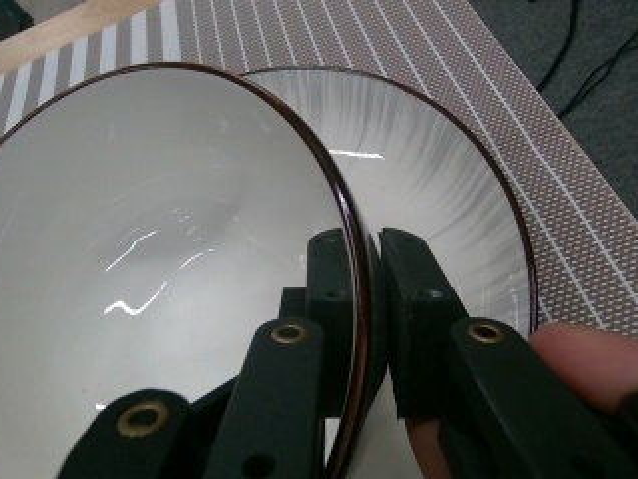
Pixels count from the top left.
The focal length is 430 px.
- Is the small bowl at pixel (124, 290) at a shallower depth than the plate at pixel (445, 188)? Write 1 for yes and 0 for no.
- 0
